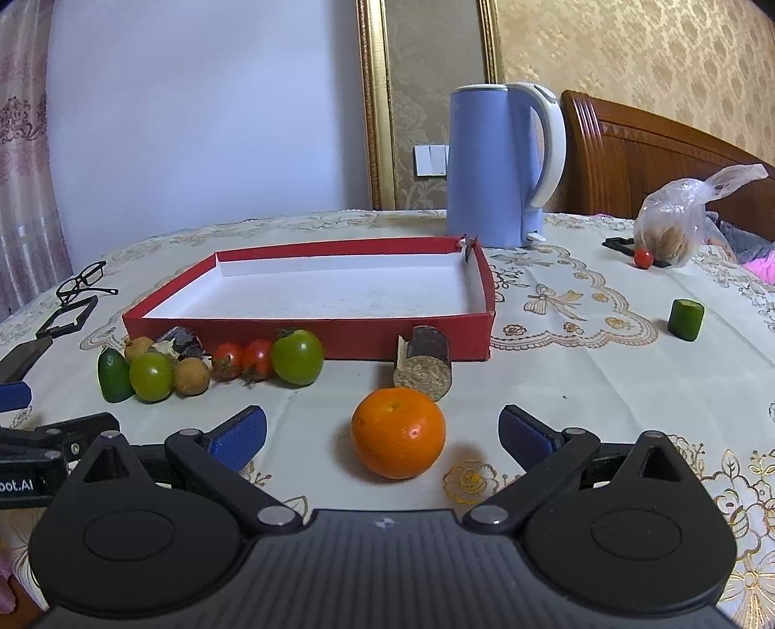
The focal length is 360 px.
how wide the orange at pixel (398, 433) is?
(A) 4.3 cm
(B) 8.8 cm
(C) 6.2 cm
(A) 4.3 cm
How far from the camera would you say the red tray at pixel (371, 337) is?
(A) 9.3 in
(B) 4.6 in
(A) 9.3 in
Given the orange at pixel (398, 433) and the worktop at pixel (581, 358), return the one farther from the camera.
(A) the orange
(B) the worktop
(B) the worktop
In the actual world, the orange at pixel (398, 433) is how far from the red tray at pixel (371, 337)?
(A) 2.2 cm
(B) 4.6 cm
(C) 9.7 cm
(C) 9.7 cm
